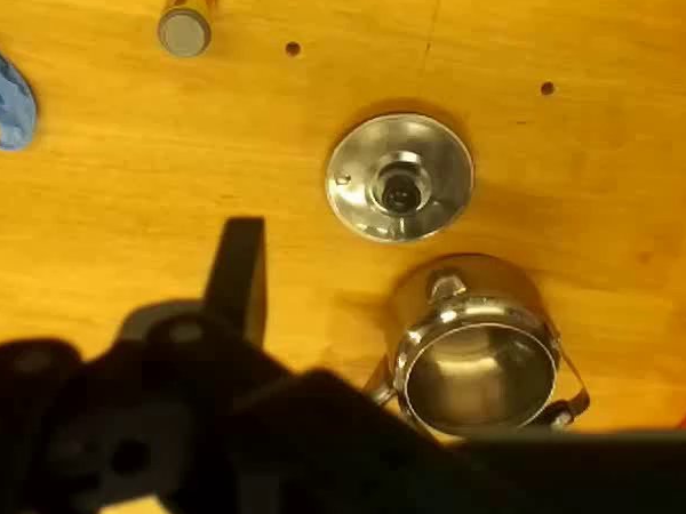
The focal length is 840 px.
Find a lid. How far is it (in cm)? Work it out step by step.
Pixel: (401, 169)
Opposite edges: (326, 177), (472, 177)
Apparent span = 472 - 326 = 146 px
Physical span ≈ 9.3 cm
Depth = focal length * physical span / apparent span = 840 * 9.3 / 146 = 53.5 cm
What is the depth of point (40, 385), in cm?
10.0
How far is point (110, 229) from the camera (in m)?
0.565
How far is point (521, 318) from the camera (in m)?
0.518
